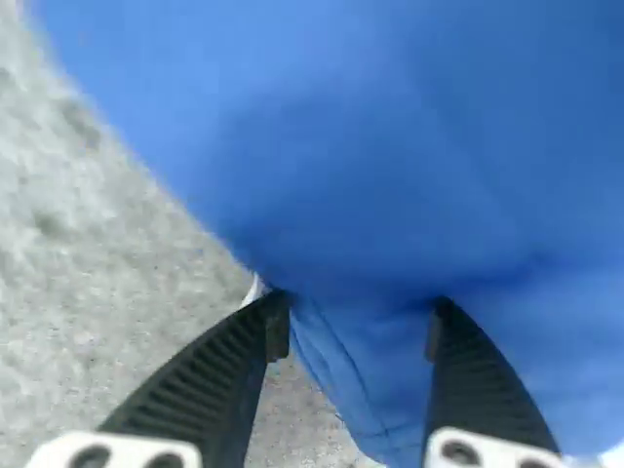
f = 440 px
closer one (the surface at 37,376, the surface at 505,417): The surface at 505,417.
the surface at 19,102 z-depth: 155 millimeters.
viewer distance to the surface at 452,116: 124 millimeters.
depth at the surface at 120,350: 191 millimeters.
